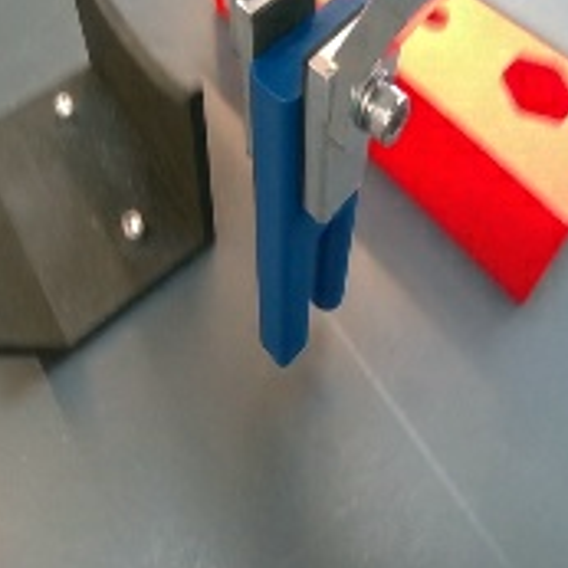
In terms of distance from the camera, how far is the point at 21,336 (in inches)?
7.98

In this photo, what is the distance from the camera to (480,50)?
0.243 m

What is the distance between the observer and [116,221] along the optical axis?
248mm

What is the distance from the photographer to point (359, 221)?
26.3 cm

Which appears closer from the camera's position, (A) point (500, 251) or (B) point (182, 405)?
(B) point (182, 405)

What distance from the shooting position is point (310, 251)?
17.0 cm

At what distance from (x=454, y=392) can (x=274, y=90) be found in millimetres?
146

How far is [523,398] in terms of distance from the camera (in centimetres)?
22.7

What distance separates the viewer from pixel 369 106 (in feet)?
0.374

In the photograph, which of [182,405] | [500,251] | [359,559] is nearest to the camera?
[359,559]

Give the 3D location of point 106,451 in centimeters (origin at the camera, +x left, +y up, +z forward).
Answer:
(7.3, -5.1, 21.0)

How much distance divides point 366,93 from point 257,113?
33 mm

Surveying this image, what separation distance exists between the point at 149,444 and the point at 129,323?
0.045m

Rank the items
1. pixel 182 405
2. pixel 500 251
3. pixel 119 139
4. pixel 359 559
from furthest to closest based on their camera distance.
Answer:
1. pixel 119 139
2. pixel 500 251
3. pixel 182 405
4. pixel 359 559

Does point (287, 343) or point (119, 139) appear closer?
point (287, 343)

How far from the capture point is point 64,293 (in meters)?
0.230

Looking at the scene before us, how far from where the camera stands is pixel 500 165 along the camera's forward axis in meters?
0.218

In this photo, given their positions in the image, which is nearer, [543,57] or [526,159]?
[526,159]

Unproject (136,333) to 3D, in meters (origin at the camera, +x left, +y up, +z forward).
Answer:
(0.067, -0.017, 0.232)

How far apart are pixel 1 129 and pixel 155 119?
0.101 meters

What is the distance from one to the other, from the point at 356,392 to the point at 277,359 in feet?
0.135

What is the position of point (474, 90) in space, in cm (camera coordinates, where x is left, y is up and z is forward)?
(-8.7, 6.7, 23.2)

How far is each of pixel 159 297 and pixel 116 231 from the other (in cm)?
3.3
